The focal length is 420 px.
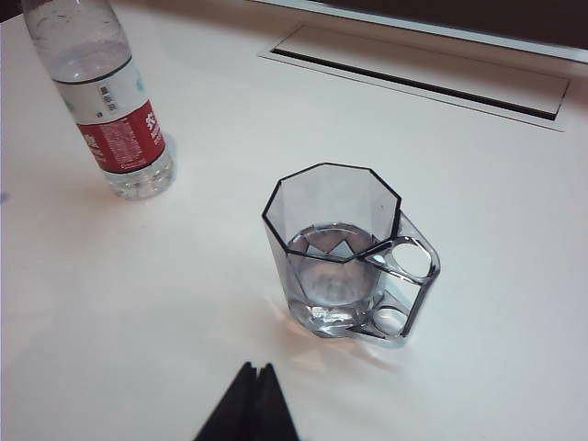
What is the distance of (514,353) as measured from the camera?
283 millimetres

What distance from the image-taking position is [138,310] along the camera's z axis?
12.79 inches

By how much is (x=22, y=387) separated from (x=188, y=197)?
20.0cm

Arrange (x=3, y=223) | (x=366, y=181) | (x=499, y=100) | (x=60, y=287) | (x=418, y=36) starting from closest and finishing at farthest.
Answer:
(x=366, y=181) → (x=60, y=287) → (x=3, y=223) → (x=499, y=100) → (x=418, y=36)

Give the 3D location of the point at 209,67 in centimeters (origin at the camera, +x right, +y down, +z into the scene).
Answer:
(-12.4, -21.1, 58.2)

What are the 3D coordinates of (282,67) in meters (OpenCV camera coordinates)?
(-0.023, -0.206, 0.568)

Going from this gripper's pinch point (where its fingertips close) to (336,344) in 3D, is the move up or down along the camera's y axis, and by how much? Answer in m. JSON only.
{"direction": "down", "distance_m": 0.051}

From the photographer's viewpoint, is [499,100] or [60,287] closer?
[60,287]

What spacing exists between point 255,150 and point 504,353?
299 millimetres

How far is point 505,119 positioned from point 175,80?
1.350 feet

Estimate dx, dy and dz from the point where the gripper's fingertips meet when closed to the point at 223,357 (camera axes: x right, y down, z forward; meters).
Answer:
(-0.044, 0.060, 0.199)

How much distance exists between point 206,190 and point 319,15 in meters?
0.412

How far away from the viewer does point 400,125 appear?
0.464 m

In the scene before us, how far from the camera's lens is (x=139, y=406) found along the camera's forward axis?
0.904ft

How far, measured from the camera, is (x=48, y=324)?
0.322m

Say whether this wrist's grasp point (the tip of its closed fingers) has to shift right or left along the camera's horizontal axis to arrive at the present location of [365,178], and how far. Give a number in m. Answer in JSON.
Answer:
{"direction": "right", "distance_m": 0.050}

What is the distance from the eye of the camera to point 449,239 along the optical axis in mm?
352

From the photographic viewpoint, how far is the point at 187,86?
55.1 centimetres

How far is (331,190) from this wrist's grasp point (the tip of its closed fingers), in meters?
0.191

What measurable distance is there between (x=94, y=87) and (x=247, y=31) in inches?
15.22

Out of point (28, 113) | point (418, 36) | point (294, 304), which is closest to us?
point (294, 304)

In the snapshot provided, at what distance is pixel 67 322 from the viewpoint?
32.2 centimetres

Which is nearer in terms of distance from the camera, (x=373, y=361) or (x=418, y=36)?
(x=373, y=361)

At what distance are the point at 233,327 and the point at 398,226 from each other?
152mm

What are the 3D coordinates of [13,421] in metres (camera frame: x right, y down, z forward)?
(-0.189, 0.133, 0.274)

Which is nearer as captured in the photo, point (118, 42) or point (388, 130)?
point (118, 42)

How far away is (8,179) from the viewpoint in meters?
0.444
